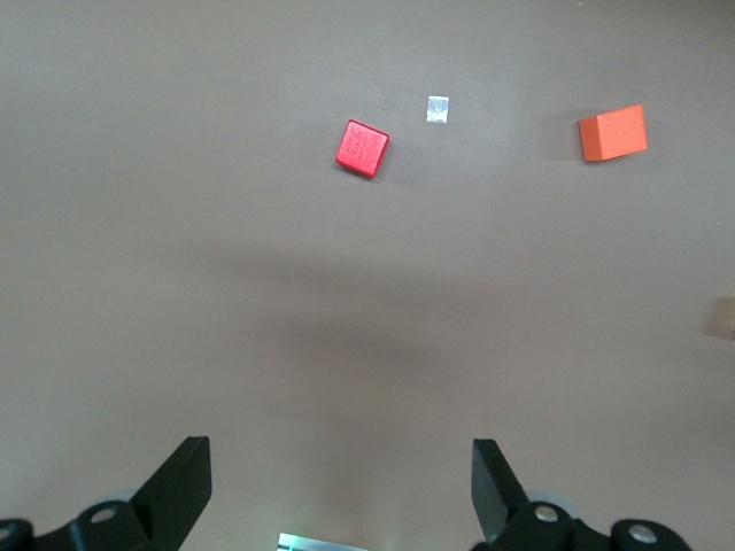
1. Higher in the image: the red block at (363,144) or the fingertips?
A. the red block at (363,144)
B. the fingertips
A
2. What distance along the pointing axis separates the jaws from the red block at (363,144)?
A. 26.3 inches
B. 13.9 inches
B
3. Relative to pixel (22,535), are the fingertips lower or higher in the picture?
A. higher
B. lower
A
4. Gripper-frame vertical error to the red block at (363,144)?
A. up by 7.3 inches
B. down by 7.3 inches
A
